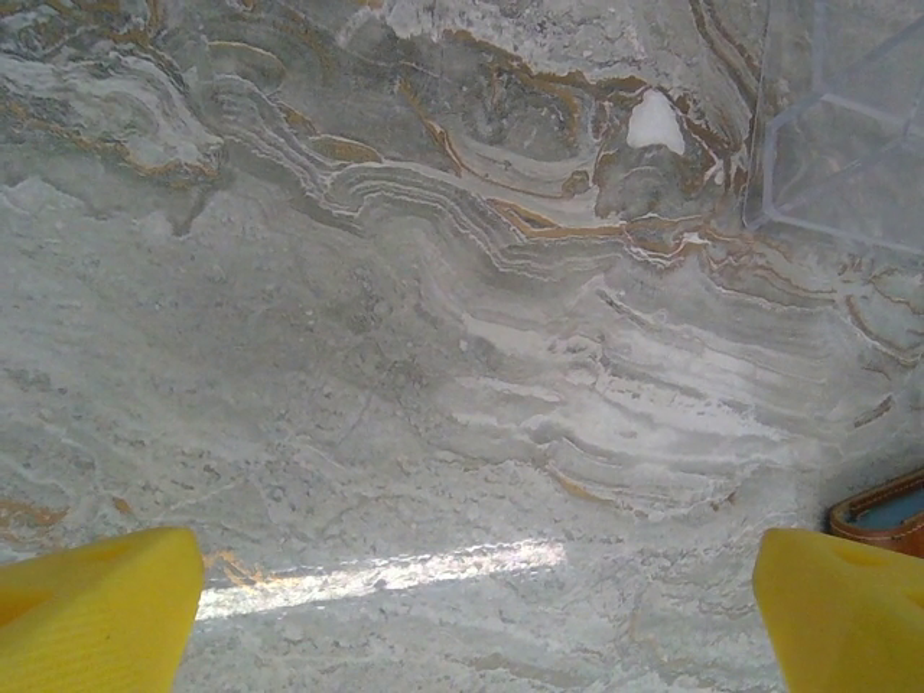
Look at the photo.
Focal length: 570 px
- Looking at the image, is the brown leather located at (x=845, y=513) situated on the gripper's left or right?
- Right
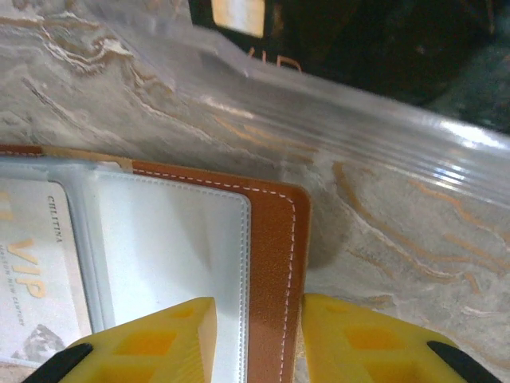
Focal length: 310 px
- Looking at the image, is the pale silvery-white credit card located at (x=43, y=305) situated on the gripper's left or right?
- Left
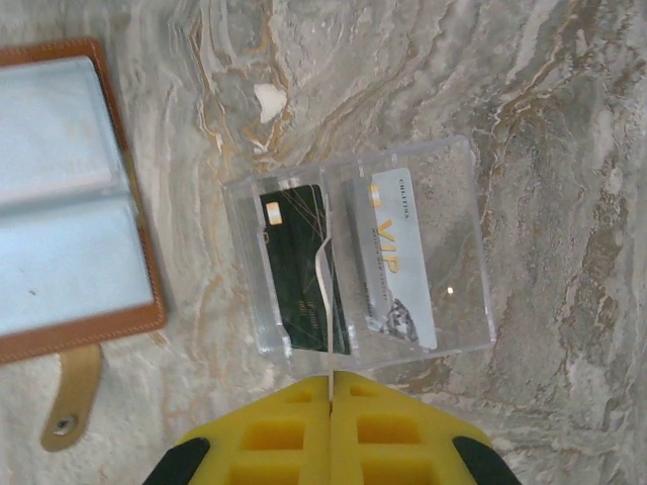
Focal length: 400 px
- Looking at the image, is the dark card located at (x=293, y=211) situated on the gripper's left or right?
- Left
